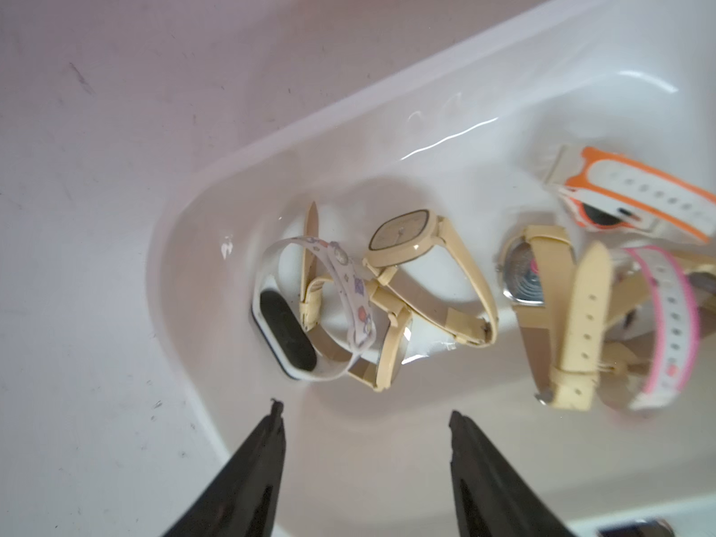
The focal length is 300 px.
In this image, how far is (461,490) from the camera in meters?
0.085

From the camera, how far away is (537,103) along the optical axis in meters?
0.132

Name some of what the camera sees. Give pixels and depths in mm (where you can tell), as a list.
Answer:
- cream square-faced watch [400,237]: 133 mm
- storage box [351,139]
- black oval screen [286,334]: 156 mm

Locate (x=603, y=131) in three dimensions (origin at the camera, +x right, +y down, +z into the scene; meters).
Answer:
(0.110, -0.058, 0.131)

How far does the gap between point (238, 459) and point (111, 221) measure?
0.541 feet

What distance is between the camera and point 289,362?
155mm

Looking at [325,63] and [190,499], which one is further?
[190,499]

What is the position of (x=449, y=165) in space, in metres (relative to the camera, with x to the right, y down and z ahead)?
(0.044, -0.047, 0.143)

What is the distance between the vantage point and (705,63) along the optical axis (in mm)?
120

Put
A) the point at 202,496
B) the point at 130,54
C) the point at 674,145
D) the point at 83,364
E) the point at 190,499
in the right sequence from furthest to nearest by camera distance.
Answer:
the point at 190,499 > the point at 83,364 > the point at 130,54 > the point at 674,145 > the point at 202,496

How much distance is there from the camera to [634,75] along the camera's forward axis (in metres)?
0.124

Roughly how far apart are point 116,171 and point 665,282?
263mm

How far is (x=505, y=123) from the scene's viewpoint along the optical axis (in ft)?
0.445

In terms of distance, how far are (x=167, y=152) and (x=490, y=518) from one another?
0.640 ft

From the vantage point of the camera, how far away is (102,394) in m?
0.207

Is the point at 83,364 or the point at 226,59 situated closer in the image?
the point at 226,59

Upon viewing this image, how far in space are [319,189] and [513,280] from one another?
0.109m

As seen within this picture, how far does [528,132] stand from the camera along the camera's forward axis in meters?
0.135
